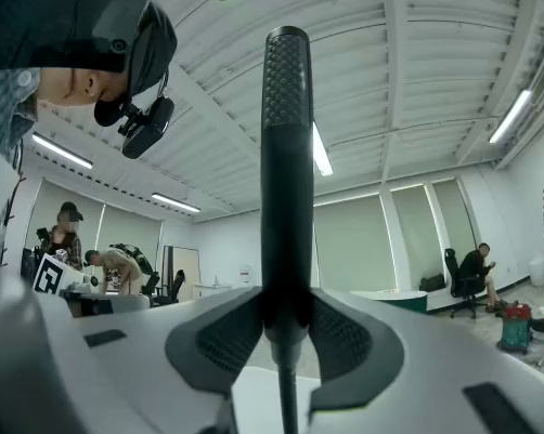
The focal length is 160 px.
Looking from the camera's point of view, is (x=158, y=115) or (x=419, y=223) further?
(x=419, y=223)

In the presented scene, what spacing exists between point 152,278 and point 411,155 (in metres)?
6.995

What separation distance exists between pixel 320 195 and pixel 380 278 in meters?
2.625

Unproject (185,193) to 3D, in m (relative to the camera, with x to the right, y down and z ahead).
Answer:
(-2.301, -0.610, 4.093)

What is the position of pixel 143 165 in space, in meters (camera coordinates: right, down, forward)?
(-2.732, -1.048, 2.898)

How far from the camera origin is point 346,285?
11.605 feet

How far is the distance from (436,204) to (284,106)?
184.39 inches

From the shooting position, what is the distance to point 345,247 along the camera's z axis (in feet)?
12.451

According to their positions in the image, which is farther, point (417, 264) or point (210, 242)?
point (210, 242)

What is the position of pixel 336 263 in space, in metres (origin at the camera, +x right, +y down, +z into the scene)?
(1.571, 1.167, 3.791)

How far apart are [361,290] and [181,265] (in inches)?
201.20

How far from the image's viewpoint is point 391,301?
7.523ft

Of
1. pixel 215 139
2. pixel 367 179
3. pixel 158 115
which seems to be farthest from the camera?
pixel 367 179

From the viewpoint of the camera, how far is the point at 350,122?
7.259 ft

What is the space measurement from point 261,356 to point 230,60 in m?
3.904

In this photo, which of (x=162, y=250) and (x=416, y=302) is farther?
(x=162, y=250)

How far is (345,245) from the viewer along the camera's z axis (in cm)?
381.1

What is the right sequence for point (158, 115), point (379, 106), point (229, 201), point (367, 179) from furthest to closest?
point (229, 201) → point (367, 179) → point (379, 106) → point (158, 115)

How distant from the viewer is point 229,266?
4817 millimetres

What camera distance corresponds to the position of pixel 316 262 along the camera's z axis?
402.9 centimetres

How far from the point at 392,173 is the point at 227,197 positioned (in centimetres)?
443.6

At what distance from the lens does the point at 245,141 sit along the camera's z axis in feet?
7.954

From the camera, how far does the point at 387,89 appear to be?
1551 mm
